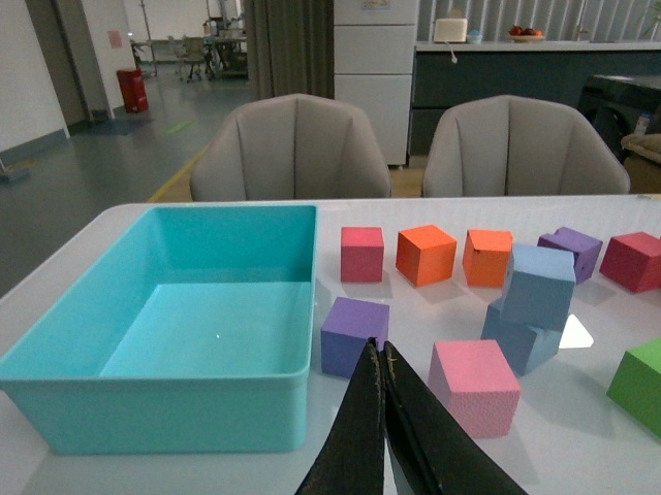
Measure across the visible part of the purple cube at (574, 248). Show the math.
True size ≈ 6.9 cm
Opposite edges: (557, 231), (594, 267)
Size in pixels = √((594 − 557)² + (267 − 231)²) = 52 px
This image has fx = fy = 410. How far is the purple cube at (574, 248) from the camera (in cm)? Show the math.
Distance from the camera = focal length × true size / size in pixels = 410 × 6.9 / 52 = 54.4 cm
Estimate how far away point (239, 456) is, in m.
0.356
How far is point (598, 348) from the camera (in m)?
0.467
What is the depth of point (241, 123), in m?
1.023
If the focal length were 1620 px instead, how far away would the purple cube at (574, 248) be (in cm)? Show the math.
Distance from the camera = focal length × true size / size in pixels = 1620 × 6.9 / 52 = 215.0 cm
